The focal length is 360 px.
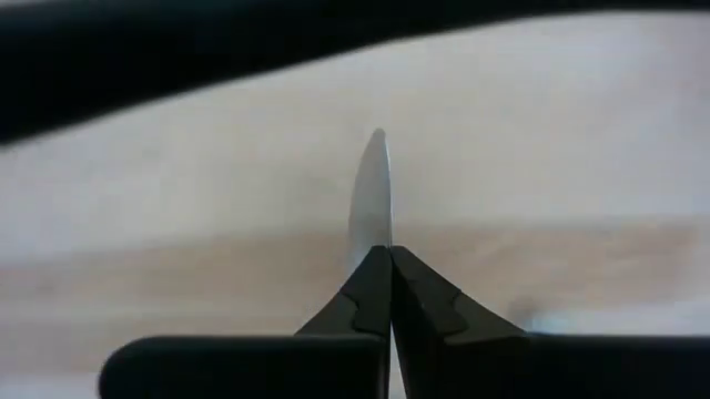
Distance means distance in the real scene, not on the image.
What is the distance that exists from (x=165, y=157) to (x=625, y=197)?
0.715ft

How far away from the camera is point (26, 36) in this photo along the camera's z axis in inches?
4.96

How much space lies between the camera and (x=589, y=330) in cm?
20.0

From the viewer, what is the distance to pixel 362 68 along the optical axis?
0.479 ft

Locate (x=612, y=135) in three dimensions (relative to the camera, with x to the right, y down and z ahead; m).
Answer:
(0.124, -0.032, 0.173)

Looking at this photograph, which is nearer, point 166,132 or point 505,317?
point 166,132

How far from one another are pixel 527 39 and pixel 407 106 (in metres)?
0.060

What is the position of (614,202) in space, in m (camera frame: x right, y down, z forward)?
(0.131, 0.000, 0.182)

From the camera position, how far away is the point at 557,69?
0.160 m

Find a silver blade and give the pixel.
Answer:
(373, 205)

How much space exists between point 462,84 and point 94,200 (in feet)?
0.520

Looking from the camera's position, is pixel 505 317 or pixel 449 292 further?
pixel 505 317

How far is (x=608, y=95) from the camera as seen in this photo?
0.167m

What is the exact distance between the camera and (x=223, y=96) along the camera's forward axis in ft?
0.460

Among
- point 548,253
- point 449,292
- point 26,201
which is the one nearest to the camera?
point 449,292

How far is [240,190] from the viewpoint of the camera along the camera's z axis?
0.494 feet

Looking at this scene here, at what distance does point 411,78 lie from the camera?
150 millimetres

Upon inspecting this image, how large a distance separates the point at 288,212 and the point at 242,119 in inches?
1.69
